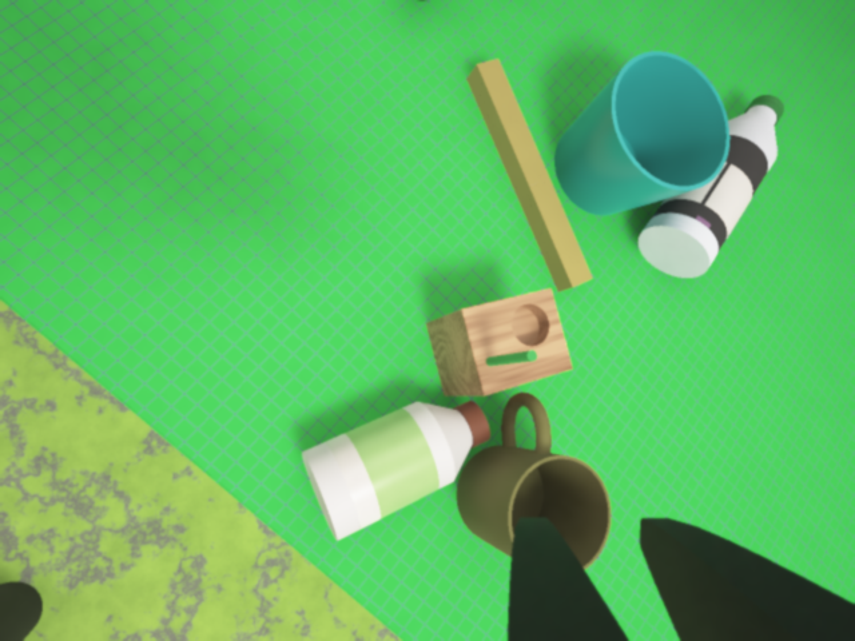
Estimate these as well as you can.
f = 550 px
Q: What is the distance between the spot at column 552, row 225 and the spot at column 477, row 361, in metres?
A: 0.15 m
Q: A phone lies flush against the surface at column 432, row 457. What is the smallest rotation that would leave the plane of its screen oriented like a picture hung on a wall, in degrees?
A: 85 deg
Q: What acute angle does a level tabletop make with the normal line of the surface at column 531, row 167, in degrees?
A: 89 deg
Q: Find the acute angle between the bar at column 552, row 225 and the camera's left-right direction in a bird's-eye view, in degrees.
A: 65 deg
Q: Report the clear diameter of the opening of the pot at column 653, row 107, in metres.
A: 0.10 m
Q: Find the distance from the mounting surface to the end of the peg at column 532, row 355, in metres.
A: 0.05 m
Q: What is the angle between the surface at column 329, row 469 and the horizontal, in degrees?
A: 35 deg
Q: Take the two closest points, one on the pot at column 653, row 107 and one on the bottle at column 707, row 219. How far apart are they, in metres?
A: 0.01 m
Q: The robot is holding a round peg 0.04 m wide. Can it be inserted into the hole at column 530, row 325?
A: no
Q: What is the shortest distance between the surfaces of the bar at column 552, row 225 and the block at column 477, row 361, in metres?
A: 0.05 m
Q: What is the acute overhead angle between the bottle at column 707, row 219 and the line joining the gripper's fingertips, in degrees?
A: 51 deg
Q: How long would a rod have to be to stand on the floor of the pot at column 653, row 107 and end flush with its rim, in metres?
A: 0.08 m
